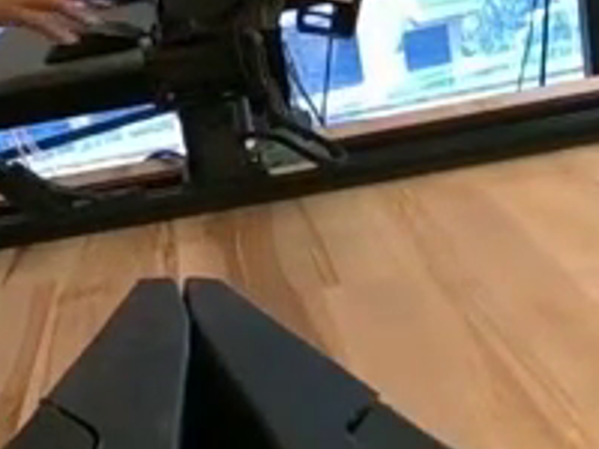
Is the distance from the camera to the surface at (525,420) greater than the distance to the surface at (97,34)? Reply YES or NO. NO
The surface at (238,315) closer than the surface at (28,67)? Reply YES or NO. YES
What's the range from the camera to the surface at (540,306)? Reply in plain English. From the look of it, the surface at (540,306) is 0.558 m from the camera.
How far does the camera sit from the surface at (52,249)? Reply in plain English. Looking through the camera, the surface at (52,249) is about 0.744 m away.
